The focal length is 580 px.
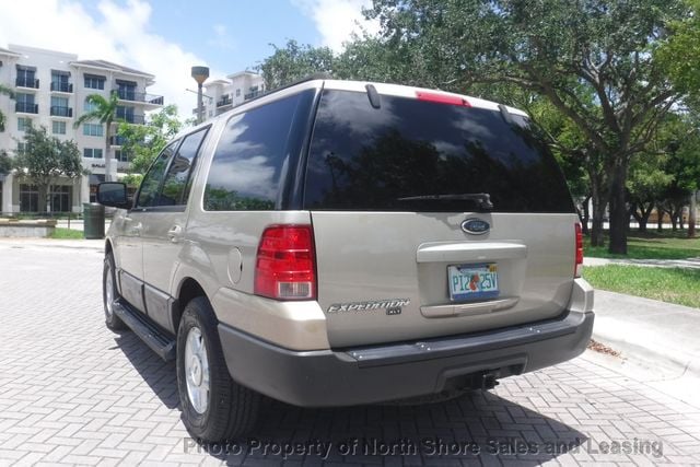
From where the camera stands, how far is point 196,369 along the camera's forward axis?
3.57 metres

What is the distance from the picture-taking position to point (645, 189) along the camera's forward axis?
37.2 m

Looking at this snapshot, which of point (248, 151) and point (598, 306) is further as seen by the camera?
point (598, 306)

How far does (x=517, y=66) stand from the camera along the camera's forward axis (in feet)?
51.8

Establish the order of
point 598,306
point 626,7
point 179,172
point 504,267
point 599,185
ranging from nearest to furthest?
point 504,267 < point 179,172 < point 598,306 < point 626,7 < point 599,185

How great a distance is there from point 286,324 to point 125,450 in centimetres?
153

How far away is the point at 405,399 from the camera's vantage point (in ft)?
10.1

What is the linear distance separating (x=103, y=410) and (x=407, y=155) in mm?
2830

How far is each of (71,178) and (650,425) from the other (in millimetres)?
57547

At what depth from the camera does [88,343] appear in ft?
19.9

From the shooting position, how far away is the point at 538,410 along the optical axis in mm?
4273

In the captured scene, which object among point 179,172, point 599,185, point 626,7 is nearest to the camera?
point 179,172

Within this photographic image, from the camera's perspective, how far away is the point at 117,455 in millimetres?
3377

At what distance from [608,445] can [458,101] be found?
7.70ft

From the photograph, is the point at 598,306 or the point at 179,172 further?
the point at 598,306

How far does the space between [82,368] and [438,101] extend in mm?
3947

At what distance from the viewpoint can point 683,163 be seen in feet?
115

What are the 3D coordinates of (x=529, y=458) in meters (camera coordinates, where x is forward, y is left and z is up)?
(3.45, -1.07, -1.34)

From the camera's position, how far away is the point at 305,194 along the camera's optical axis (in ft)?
9.32

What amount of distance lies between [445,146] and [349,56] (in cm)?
2113

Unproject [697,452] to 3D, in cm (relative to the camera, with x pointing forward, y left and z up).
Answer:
(358, -214, -135)

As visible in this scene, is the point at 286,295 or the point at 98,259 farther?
the point at 98,259

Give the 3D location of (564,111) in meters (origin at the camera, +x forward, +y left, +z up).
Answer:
(18.36, -6.80, 3.88)
